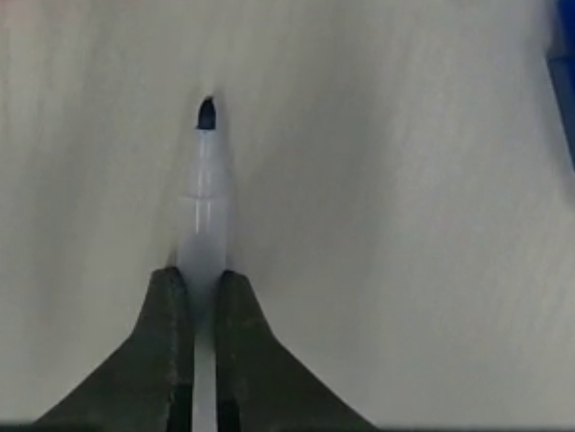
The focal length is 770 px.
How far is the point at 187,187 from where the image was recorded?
0.474 ft

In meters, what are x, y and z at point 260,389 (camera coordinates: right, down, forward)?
(-0.003, 0.020, 0.089)

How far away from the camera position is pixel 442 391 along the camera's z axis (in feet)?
0.524

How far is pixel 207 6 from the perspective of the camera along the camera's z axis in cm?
13.5

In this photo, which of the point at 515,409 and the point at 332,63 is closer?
the point at 332,63

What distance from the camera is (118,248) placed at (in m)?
0.148

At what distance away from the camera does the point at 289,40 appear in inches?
5.40

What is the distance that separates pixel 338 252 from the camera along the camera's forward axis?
5.89 inches

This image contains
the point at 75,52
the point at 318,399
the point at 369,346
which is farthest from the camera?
the point at 369,346

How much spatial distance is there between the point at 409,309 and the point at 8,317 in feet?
0.262

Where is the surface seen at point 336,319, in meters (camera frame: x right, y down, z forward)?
(0.009, 0.020, 0.154)

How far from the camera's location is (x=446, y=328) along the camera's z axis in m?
0.156

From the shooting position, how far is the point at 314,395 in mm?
88

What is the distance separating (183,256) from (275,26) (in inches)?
1.83

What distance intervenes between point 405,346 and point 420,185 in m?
0.033

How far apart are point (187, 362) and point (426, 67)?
0.071m

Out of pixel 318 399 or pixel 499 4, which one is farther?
pixel 499 4

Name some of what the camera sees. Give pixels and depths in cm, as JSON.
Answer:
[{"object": "pen", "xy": [205, 195], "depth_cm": 14.4}]
